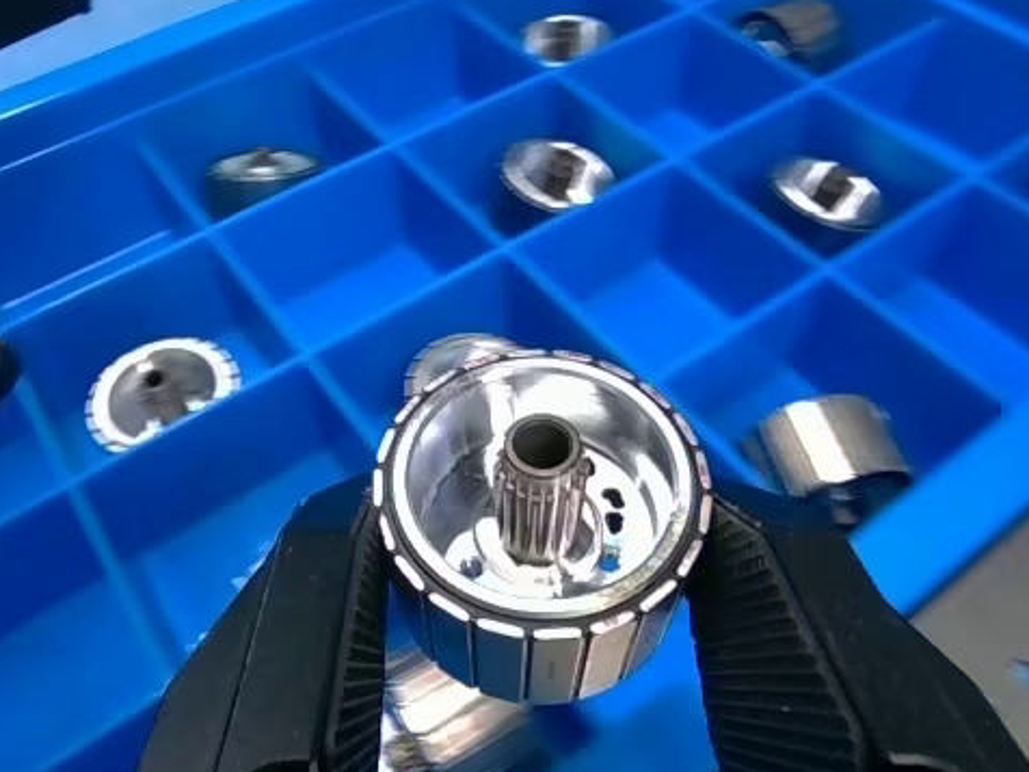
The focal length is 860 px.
**how wide the metal roller is?**
34 mm

**How far into the scene is the metal roller, counting from the camera?**
86 mm

